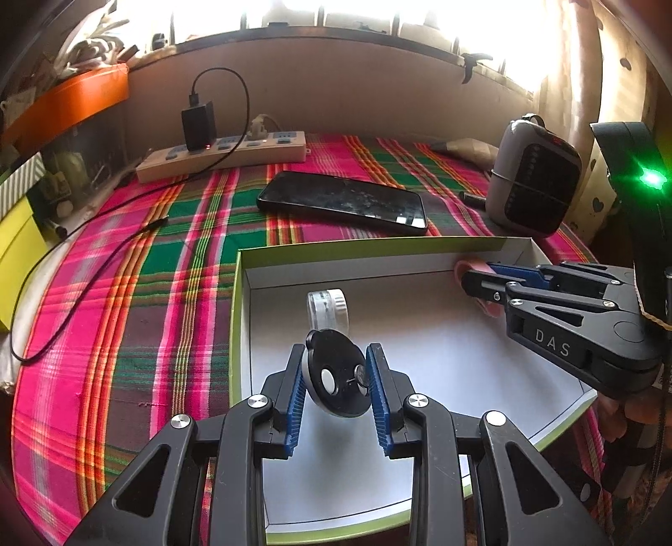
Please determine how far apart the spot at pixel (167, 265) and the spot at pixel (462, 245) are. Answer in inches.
9.1 in
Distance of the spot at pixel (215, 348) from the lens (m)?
0.140 m
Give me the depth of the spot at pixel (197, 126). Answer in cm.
26.7 cm
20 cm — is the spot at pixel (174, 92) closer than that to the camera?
nope
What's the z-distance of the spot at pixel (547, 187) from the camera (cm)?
20.2 cm
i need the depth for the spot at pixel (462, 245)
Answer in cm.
17.7 cm
